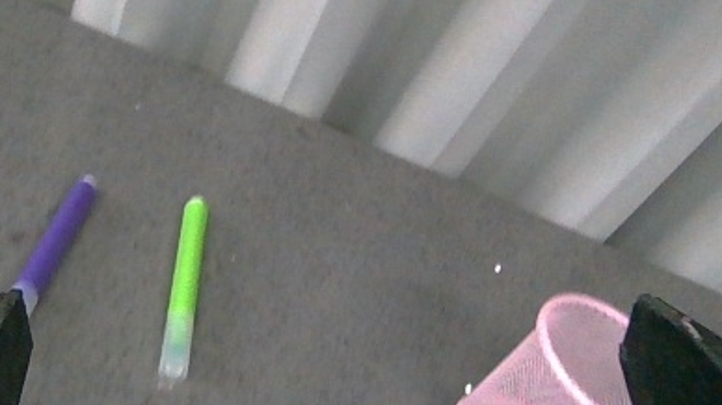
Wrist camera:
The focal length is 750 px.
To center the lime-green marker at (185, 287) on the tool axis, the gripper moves 4.8 centimeters left and 20.1 centimeters down.
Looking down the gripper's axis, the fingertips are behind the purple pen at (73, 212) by 29.5 centimeters.
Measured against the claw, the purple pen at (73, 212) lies left.
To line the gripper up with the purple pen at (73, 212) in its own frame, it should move 11.6 centimeters left and 17.6 centimeters down.
